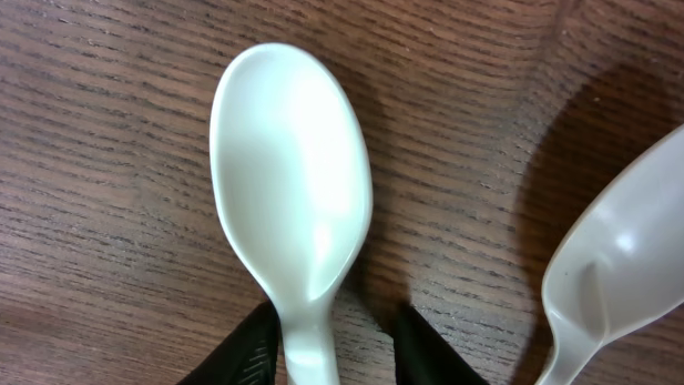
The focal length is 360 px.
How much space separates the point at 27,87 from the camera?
0.243ft

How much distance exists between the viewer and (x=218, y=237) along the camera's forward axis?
8.7 centimetres

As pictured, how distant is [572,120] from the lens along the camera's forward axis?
0.079 metres

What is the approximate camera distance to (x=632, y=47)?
0.244ft

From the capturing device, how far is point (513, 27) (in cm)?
7.3

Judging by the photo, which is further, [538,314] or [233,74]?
[538,314]

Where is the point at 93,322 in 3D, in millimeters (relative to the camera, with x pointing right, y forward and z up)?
(-67, 95, -35)

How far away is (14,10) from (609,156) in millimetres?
129

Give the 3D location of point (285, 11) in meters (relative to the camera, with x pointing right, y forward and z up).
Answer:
(-0.011, 0.070, 0.036)

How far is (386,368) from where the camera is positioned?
103 mm

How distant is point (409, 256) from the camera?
0.296 feet

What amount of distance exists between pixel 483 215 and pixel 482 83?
0.101 feet

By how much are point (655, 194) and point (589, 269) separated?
20mm

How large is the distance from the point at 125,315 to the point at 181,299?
1.7cm

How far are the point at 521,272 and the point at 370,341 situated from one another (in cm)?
4.4

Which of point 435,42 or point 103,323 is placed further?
point 103,323

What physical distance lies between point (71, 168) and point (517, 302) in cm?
11.5

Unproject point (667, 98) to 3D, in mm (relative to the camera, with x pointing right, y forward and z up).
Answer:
(70, 78, 20)

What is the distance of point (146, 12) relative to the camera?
2.76 inches

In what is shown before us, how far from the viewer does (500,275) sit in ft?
0.305
